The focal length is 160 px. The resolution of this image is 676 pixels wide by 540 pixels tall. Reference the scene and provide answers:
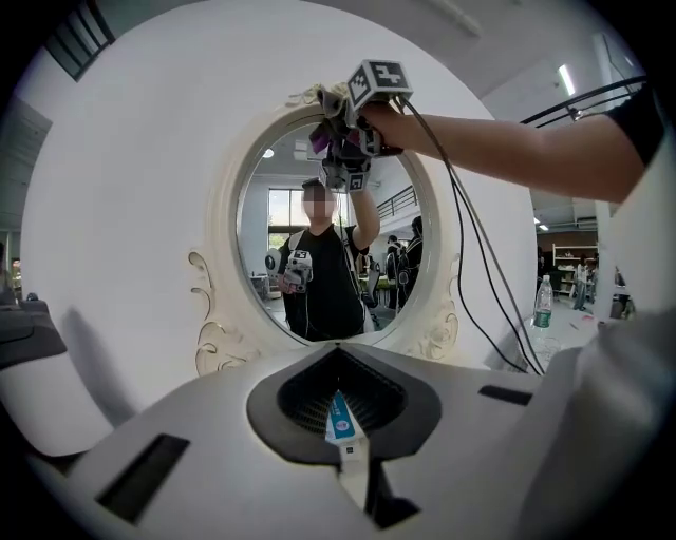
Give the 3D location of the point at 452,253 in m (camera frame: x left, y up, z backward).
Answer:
(-0.303, 0.040, -0.369)

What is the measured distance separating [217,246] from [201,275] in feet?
0.197

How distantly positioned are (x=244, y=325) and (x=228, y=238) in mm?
151

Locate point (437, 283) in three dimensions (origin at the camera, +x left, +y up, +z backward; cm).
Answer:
(-24.9, -3.6, -36.0)

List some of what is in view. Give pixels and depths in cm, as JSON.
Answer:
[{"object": "blue-and-white tube", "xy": [339, 415], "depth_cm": 24.3}]

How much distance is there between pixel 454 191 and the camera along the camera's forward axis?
367mm

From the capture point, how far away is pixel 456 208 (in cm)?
37.3

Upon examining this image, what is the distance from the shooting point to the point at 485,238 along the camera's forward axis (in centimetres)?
41.1

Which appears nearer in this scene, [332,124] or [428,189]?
[332,124]

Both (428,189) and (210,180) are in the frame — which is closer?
(210,180)

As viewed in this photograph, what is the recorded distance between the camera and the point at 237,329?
24.5 centimetres

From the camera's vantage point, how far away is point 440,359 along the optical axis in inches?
14.87

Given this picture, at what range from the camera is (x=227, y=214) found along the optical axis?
0.232m

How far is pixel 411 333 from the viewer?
34.9 centimetres

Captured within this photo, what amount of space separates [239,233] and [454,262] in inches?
20.21

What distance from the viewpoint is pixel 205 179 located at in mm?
216

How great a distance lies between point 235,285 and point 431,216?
18.34 inches
